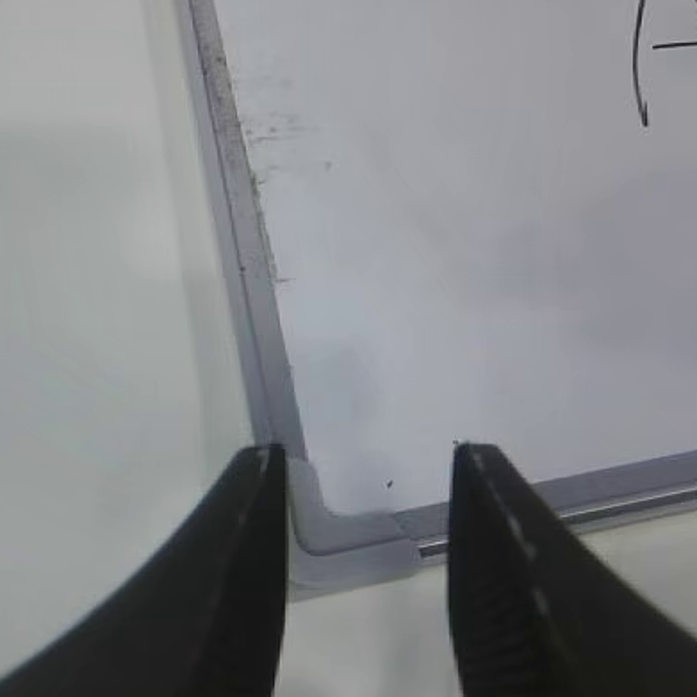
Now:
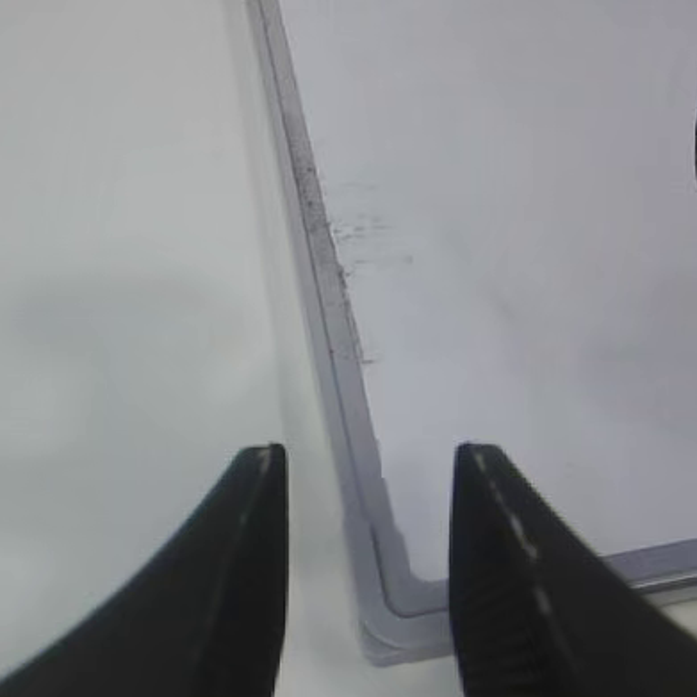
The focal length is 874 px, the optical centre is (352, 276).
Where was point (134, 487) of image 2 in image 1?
[21, 419]
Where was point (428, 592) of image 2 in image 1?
[343, 526]
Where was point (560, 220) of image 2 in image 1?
[491, 124]
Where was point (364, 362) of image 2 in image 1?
[277, 281]
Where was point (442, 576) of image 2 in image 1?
[359, 511]
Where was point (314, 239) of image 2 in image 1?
[223, 140]
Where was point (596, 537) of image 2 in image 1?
[518, 466]
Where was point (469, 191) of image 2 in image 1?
[395, 89]
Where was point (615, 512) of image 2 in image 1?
[539, 440]
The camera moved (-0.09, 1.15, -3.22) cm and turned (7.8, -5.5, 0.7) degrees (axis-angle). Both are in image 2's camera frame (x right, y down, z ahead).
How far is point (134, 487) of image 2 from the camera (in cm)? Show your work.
Match in image 1: (21, 419)
Lens distortion: small
Corrected for the turn = (21, 419) rotated by (-7.8, 5.5, -0.7) degrees = (108, 542)
Disparity in y = 542 - 487 = 55 px
Pixels from centre = 542 - 276 = 266 px
Depth = (focal length * move down - pixels from centre * move ahead) / disparity = (874 * 1.15 - 266 * (-3.22)) / 55 = (1005.1 - (-856.52)) / 55 = 1861.62 / 55 = 33.8 cm
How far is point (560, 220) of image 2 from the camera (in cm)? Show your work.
Match in image 1: (491, 124)
Lens distortion: small
Corrected for the turn = (491, 124) rotated by (-7.8, 5.5, -0.7) degrees = (575, 241)
Disparity in y = 241 - 220 = 21 px
Pixels from centre = 241 - 276 = -35 px
Depth = (focal length * move down - pixels from centre * move ahead) / disparity = (874 * 1.15 - (-35) * (-3.22)) / 21 = (1005.1 - 112.7) / 21 = 892.4 / 21 = 42.5 cm
